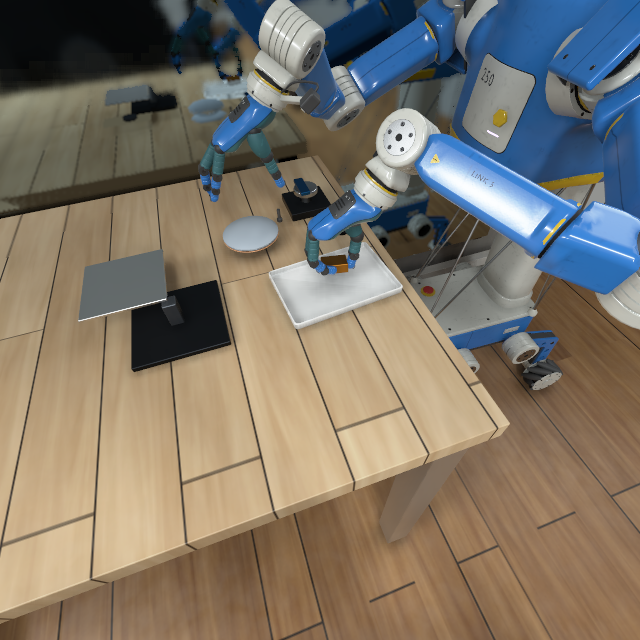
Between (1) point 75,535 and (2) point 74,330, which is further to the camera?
(2) point 74,330

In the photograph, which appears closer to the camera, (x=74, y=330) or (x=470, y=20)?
(x=74, y=330)

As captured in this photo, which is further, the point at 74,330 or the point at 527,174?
the point at 527,174

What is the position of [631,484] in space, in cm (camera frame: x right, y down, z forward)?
(94.6, 50.0, 112.0)

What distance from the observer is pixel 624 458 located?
1.169 m

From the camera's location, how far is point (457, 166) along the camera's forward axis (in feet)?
1.413

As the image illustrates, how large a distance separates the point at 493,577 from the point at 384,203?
3.427 ft

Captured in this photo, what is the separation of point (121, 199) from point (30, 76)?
263 millimetres

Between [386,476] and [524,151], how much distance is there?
24.71 inches

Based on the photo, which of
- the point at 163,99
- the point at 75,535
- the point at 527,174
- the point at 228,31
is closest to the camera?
the point at 75,535

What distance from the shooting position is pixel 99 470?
1.523 feet

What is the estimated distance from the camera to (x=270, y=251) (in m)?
0.728

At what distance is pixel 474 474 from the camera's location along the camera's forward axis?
1156 mm

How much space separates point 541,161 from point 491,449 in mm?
904

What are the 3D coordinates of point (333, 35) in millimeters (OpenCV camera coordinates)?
(31, -646, 837)

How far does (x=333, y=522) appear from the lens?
1086 mm

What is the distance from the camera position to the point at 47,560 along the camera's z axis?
1.323 feet

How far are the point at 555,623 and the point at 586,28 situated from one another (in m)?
1.250

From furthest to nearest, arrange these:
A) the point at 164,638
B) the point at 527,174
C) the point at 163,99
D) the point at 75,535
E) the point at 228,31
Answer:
the point at 164,638 > the point at 163,99 > the point at 228,31 > the point at 527,174 > the point at 75,535

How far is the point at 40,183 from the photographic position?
2.830 ft

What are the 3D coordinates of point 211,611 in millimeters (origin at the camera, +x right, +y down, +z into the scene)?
(-284, 762, 964)

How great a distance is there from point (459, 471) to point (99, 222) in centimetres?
121.1

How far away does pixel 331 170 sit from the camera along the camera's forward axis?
3.540ft
